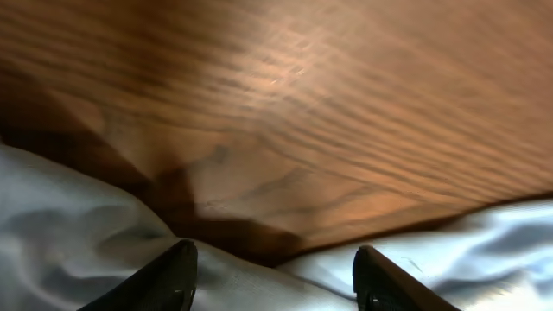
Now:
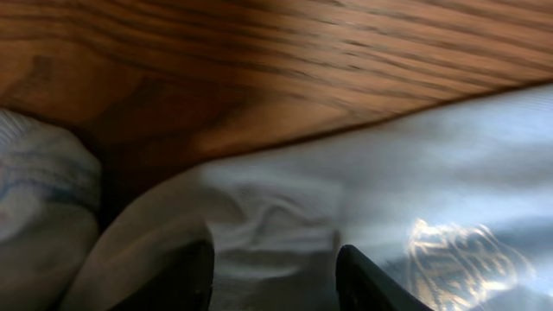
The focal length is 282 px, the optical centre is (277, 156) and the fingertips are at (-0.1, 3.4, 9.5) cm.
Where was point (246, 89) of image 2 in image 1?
[364, 182]
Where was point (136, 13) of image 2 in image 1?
[309, 124]
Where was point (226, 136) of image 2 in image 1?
[337, 215]
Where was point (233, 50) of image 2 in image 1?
[364, 156]
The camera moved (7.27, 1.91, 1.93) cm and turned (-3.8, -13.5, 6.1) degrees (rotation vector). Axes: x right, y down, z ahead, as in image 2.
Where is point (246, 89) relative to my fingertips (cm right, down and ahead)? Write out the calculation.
Match in image 1: (364, 182)
Lens distortion: small
With the camera's turn undone = (364, 182) rotated by (3.8, 13.5, -6.1) degrees = (445, 151)
Disparity in x = 445 - 246 = 199 px
Pixels from centre = 445 - 277 = 168 px
Depth = (focal length × move right - pixels from centre × move ahead) / disparity = (282 × 7.27 - 168 × 1.93) / 199 = (2050.14 - 324.24) / 199 = 1725.9 / 199 = 8.7 cm
Right of the camera = (x - centre x) × depth / focal length = (246 - 277) × 8.7 / 282 = -1.0 cm
Down from the camera = (y - centre y) × depth / focal length = (89 - 156) × 8.7 / 282 = -2.1 cm
From the fingertips = (right, down, depth) - fingertips = (-1.0, -2.1, 8.7) - (-0.1, 3.4, 9.5) = (-0.9, -5.5, -0.8) cm
If I closed now, would that point be between the fingertips? no
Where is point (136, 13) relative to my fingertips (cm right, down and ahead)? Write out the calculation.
Match in image 1: (309, 124)
Lens distortion: small
With the camera's turn undone = (309, 124) rotated by (3.8, 13.5, -6.1) degrees = (375, 95)
Disparity in x = 375 - 136 = 239 px
Pixels from centre = 375 - 277 = 98 px
Depth = (focal length × move right - pixels from centre × move ahead) / disparity = (282 × 7.27 - 98 × 1.93) / 239 = (2050.14 - 189.14) / 239 = 1861 / 239 = 7.8 cm
Right of the camera = (x - centre x) × depth / focal length = (136 - 277) × 7.8 / 282 = -3.9 cm
Down from the camera = (y - centre y) × depth / focal length = (13 - 156) × 7.8 / 282 = -4.0 cm
From the fingertips = (right, down, depth) - fingertips = (-3.9, -4.0, 7.8) - (-0.1, 3.4, 9.5) = (-3.8, -7.4, -1.7) cm
If I closed now, would that point be between the fingertips? no
